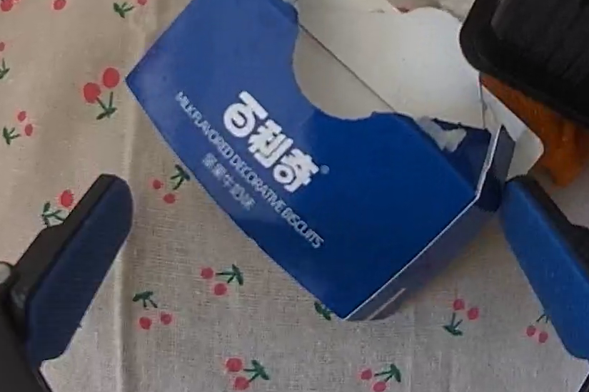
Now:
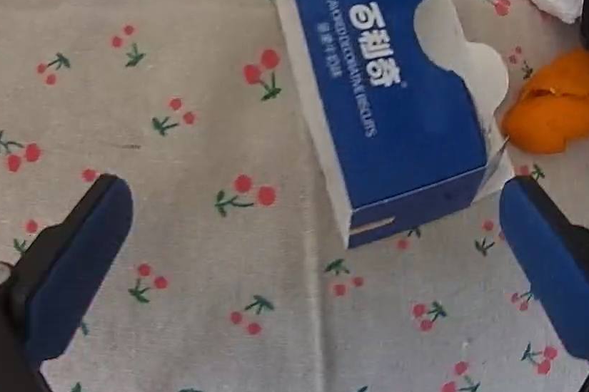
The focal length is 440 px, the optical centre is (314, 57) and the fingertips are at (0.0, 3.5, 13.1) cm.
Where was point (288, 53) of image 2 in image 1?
[126, 73]
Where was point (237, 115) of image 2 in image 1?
[71, 132]
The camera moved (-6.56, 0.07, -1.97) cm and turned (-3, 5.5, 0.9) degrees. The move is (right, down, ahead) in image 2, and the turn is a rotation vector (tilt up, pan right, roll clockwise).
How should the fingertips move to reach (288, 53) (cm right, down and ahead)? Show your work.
In image 1: (126, 73)
Lens distortion: noticeable, but triangulation still works here
Corrected for the turn = (126, 73) rotated by (3, -5.5, -0.9) degrees = (74, 54)
Parallax in x = 74 - 288 = -214 px
Pixels from centre = 74 - 314 = -240 px
Depth = (focal length * move right - pixels from centre * move ahead) / parallax = (440 * (-6.56) - (-240) * (-1.97)) / (-214) = (-2886.4 - 472.8) / (-214) = -3359.2 / (-214) = 15.7 cm
Right of the camera = (x - centre x) * depth / focal length = (288 - 314) * 15.7 / 440 = -0.9 cm
Down from the camera = (y - centre y) * depth / focal length = (53 - 57) * 15.7 / 440 = -0.1 cm
Offset = (right, down, depth) - fingertips = (-0.9, -0.1, 15.7) - (0.0, 3.5, 13.1) = (-0.9, -3.6, 2.6) cm
Would closing now pinch that exact spot? no
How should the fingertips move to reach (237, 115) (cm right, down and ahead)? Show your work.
In image 1: (71, 132)
Lens distortion: too large to triangulate
Estimated depth: about 13.8 cm
Right of the camera = (x - centre x) * depth / focal length = (237 - 314) * 13.8 / 440 = -2.4 cm
Down from the camera = (y - centre y) * depth / focal length = (115 - 57) * 13.8 / 440 = 1.8 cm
Offset = (right, down, depth) - fingertips = (-2.4, 1.8, 13.8) - (0.0, 3.5, 13.1) = (-2.4, -1.7, 0.7) cm
Would closing now pinch that exact spot? maybe
